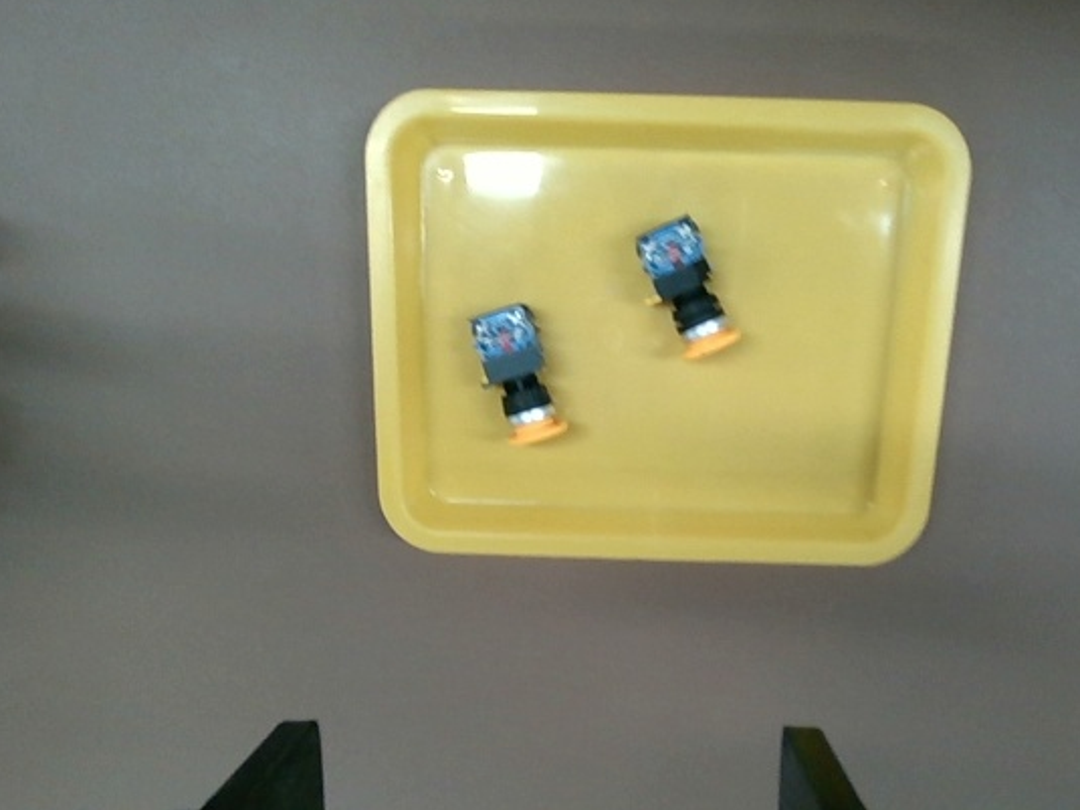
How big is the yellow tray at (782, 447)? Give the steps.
True span ~ 33.5 cm
Edges: (371, 319), (950, 336)
Span in the image = sqrt((950 - 371)**2 + (336 - 319)**2) = 579 px
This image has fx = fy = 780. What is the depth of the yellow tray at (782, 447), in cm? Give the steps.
Distance = focal length * true span / span in the image = 780 * 33.5 / 579 = 45.1 cm
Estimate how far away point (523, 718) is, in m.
0.533
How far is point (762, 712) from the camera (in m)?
0.529
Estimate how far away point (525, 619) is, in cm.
51.6
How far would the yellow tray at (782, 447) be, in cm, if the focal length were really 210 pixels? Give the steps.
Distance = focal length * true span / span in the image = 210 * 33.5 / 579 = 12.2 cm
